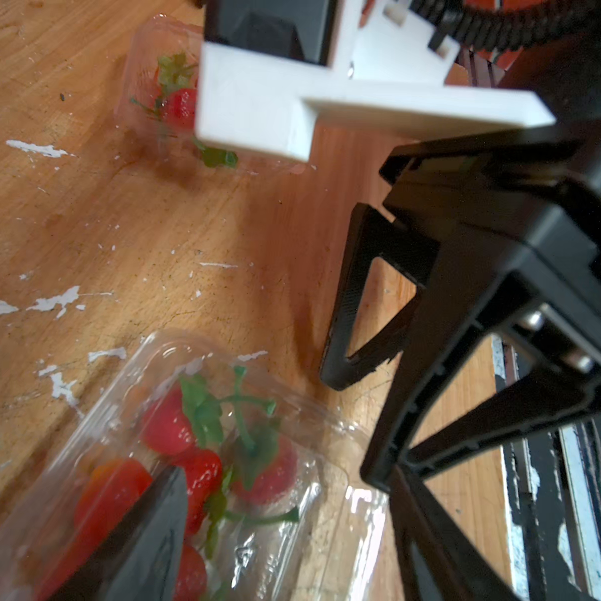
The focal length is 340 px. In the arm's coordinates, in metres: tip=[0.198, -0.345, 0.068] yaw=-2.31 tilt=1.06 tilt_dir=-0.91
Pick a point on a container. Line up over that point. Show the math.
Container: pixel (310, 558)
Spot straight below the gripper: (251, 492)
Offset right in the picture ≈ 0.025 m
Offset up in the picture ≈ -0.020 m
Picture right, in the arm's axes = (cos(yaw), sin(yaw)) = (cos(-2.31), sin(-2.31)) = (-0.674, -0.739)
Picture up, in the arm's axes = (-sin(yaw), cos(yaw)) = (0.739, -0.674)
Move = offset right × picture right + offset up × picture up = 0.025 × (-0.674, -0.739) + (-0.020) × (0.739, -0.674) = (-0.032, -0.005) m
Target = tip + move = (0.198, -0.345) + (-0.032, -0.005) = (0.166, -0.350) m
Distance to move = √((-0.032)² + (-0.005)²) = 0.032 m
Already lined up (within 0.02 m)? 0.032 ≥ 0.02, so no
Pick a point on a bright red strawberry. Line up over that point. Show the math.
Bright red strawberry: pixel (167, 436)
Spot straight below the gripper: (251, 492)
Offset right in the picture ≈ -0.036 m
Offset up in the picture ≈ 0.017 m
Picture right, in the arm's axes = (cos(yaw), sin(yaw)) = (cos(-2.31), sin(-2.31)) = (-0.674, -0.739)
Picture up, in the arm's axes = (-sin(yaw), cos(yaw)) = (0.739, -0.674)
Move = offset right × picture right + offset up × picture up = -0.036 × (-0.674, -0.739) + 0.017 × (0.739, -0.674) = (0.037, 0.015) m
Target = tip + move = (0.198, -0.345) + (0.037, 0.015) = (0.235, -0.330) m
Distance to move = √(0.037² + 0.015²) = 0.040 m
Already lined up (within 0.02 m)? 0.040 ≥ 0.02, so no
